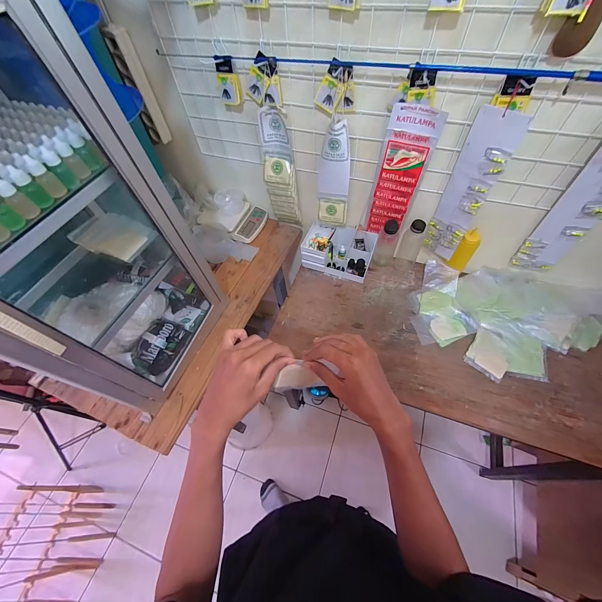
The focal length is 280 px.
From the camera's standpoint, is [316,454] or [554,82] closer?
[554,82]

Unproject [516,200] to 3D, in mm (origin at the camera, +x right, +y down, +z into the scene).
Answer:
(540, -252, 700)

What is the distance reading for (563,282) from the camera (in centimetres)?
78.6

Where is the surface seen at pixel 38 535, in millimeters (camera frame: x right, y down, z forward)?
(-1194, 1062, 1269)

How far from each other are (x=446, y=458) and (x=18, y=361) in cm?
156.1

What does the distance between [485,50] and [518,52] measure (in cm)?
5.4

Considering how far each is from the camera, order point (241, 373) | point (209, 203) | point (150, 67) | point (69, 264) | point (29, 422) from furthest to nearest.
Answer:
point (29, 422) > point (209, 203) > point (150, 67) > point (69, 264) > point (241, 373)

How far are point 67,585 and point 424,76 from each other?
204.4 centimetres

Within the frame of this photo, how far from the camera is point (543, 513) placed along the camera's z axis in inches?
37.04

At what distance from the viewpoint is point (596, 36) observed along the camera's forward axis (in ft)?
1.484

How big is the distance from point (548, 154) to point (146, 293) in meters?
0.905

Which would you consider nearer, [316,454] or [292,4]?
[292,4]

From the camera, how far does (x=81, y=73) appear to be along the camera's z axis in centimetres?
35.0

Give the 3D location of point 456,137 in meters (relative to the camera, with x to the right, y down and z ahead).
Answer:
(0.352, -0.370, 0.634)

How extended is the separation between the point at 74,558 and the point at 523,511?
1854 mm

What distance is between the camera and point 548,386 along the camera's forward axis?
2.440ft

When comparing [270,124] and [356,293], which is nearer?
[270,124]

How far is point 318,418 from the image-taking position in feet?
4.626

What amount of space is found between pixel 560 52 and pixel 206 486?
2.827 feet

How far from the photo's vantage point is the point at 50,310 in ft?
2.127

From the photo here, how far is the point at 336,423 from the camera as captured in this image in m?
1.380

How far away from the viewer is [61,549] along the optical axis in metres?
1.129

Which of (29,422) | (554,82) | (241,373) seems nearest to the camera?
(241,373)
